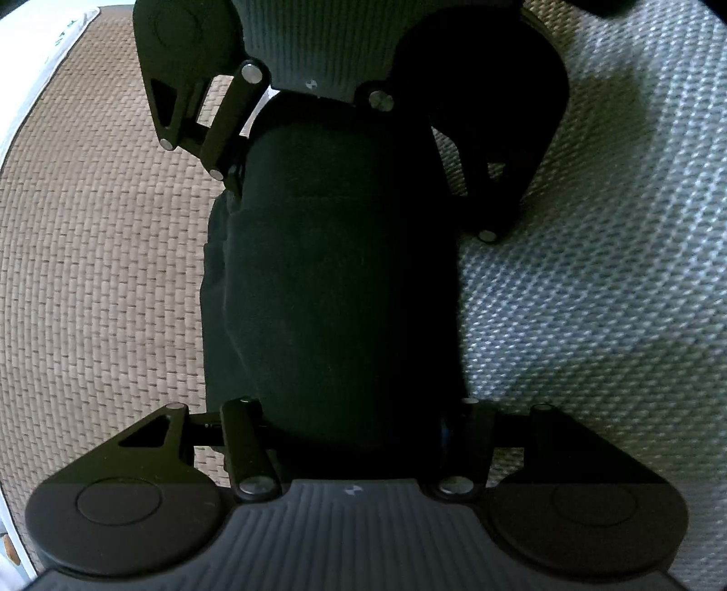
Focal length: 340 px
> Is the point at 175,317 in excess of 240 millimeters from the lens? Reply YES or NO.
YES
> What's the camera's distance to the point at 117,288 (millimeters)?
I'd say 406 millimeters.
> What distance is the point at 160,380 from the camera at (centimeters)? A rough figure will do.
Roughly 43 centimeters.
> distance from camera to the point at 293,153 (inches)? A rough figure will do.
The camera is 4 inches from the point at 293,153.
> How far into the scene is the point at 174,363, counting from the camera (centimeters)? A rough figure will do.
Maybe 43 centimeters.
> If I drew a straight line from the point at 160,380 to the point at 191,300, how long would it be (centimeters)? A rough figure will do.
Just about 12 centimeters.
